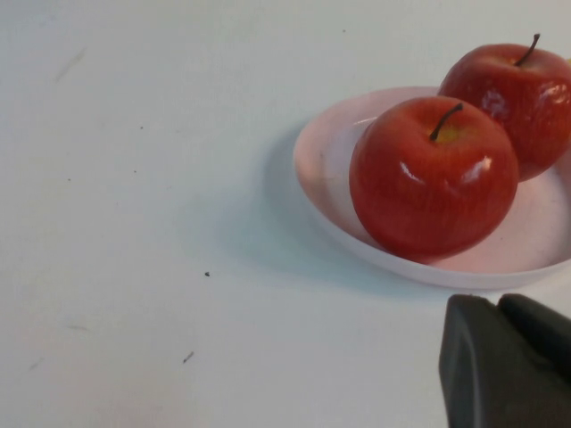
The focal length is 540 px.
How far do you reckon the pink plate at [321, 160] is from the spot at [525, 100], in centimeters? 12 cm
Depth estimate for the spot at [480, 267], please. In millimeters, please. 282 mm
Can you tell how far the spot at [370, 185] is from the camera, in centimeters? 25 cm
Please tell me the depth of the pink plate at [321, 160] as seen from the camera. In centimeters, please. 34 cm
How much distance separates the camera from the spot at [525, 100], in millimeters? 271 mm
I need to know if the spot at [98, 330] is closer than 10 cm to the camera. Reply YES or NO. NO
